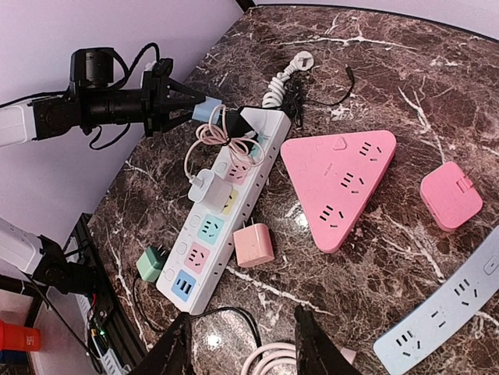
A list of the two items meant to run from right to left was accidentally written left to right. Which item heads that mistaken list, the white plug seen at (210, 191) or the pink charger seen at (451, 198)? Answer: the white plug
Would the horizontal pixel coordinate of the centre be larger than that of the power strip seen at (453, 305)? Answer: no
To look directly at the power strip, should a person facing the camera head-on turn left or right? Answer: left
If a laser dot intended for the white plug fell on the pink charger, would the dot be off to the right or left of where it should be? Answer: right
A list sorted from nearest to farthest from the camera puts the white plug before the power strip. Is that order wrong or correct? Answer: wrong
